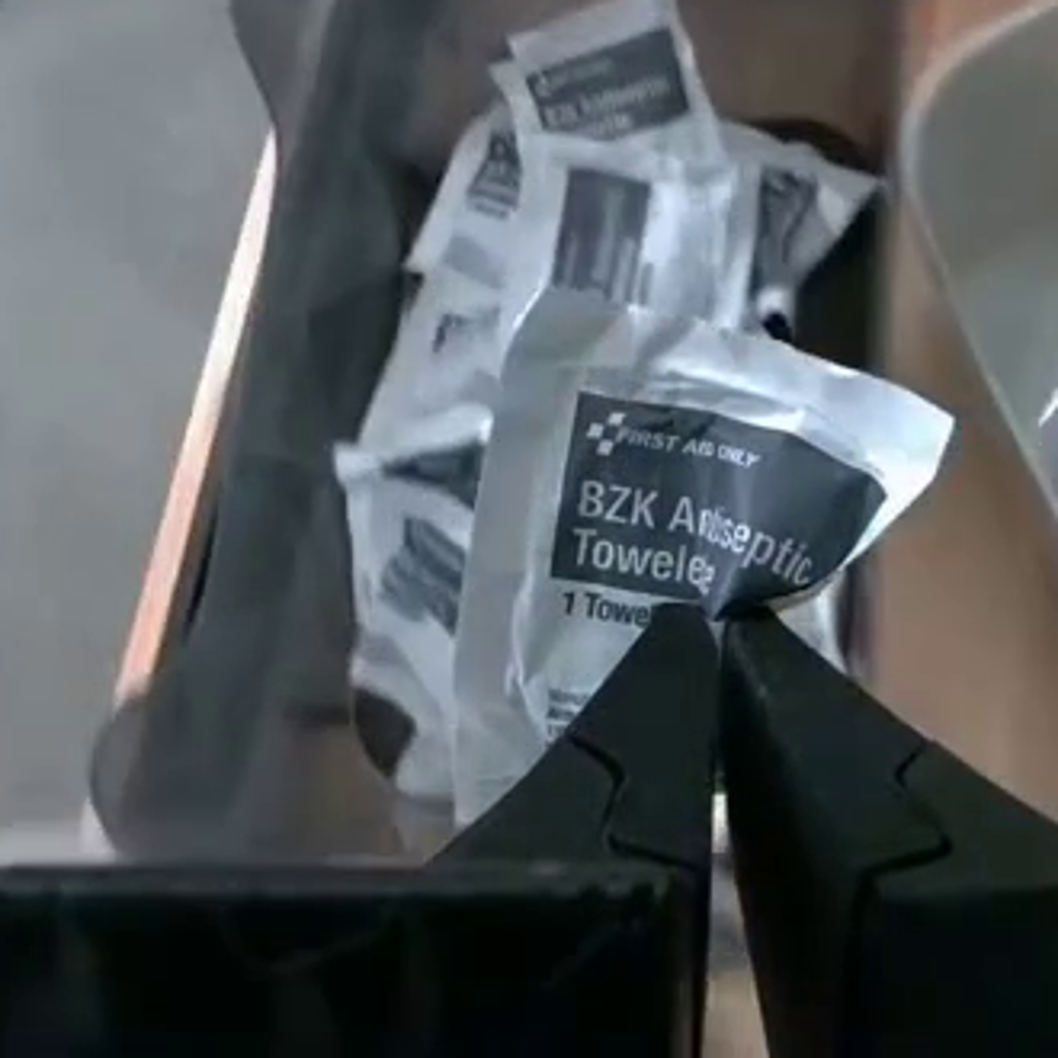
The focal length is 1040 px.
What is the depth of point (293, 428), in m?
0.247
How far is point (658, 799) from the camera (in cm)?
6.6
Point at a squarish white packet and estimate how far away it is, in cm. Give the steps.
Location: (597, 78)
Opposite edges: (515, 124), (694, 64)
Size in the image = sqrt((694 - 515)^2 + (124 - 64)^2) = 189 px
Actual size: about 4.3 cm
Distance = focal length * actual size / size in the image = 1040 * 4.3 / 189 = 23.7 cm
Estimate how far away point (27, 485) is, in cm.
135.4
